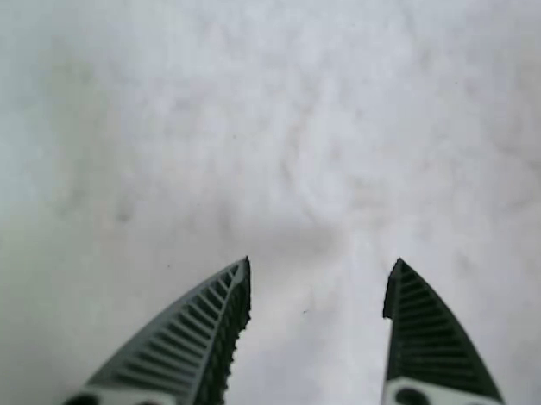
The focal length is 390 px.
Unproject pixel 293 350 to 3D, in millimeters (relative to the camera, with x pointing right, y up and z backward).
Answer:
(8, -51, -135)

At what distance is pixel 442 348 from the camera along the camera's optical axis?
9.4 centimetres

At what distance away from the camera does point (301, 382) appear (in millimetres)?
135

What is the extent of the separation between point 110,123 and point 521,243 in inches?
5.74

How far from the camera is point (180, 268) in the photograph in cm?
14.0

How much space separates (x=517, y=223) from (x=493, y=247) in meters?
0.011

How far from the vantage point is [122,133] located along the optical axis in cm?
14.1

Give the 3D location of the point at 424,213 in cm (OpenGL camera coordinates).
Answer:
(5.1, -0.4, -13.1)

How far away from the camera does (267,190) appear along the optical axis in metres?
0.136

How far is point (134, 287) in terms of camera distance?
0.142 meters

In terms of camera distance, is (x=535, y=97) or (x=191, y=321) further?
(x=535, y=97)

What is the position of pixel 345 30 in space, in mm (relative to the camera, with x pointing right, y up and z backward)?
(25, 57, -130)

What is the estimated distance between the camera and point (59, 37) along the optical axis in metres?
0.142

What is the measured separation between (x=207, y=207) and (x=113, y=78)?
0.190 ft

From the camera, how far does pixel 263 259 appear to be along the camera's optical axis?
0.137 m

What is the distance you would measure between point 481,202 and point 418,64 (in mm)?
49

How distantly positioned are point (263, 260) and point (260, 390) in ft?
0.147

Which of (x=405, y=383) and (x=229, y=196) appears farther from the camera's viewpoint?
(x=229, y=196)

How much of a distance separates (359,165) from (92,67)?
0.333 ft

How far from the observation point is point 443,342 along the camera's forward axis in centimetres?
9.5

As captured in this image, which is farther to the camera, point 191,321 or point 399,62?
point 399,62
